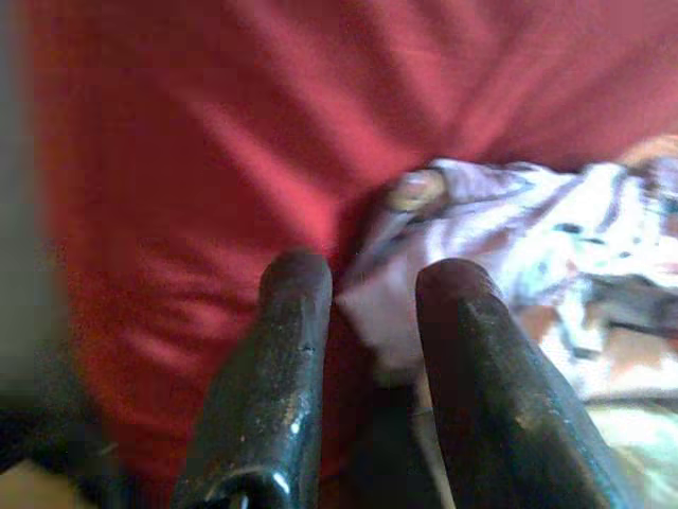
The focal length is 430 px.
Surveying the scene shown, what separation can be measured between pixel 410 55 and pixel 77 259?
262mm

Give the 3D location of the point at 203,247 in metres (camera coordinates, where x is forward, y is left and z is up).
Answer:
(0.312, 0.097, 0.005)

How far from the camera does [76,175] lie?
0.250 metres

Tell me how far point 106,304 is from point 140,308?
0.025 meters

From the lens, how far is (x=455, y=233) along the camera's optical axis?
1.374 ft

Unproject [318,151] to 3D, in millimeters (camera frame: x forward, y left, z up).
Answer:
(287, 13, 69)

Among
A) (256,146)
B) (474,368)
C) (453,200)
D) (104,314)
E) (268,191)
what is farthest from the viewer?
(453,200)

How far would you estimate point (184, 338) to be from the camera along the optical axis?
1.241 feet

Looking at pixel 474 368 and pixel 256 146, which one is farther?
pixel 256 146

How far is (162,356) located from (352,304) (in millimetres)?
177

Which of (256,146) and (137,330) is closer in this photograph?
(256,146)

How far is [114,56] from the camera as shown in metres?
0.198

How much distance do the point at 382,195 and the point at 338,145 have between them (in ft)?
0.356

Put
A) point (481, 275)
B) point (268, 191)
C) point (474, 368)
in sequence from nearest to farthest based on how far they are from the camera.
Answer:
point (474, 368), point (481, 275), point (268, 191)

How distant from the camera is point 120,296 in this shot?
32.9 centimetres

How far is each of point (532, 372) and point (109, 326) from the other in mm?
365

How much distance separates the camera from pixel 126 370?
39.0 cm

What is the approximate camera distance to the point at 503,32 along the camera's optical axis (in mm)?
282

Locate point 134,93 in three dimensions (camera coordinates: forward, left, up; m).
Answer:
(0.212, 0.101, 0.080)

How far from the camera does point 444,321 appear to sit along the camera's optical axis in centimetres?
8.1

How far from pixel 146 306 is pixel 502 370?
0.330 m

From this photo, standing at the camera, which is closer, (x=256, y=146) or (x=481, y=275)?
(x=481, y=275)

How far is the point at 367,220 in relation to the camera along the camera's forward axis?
40.4cm
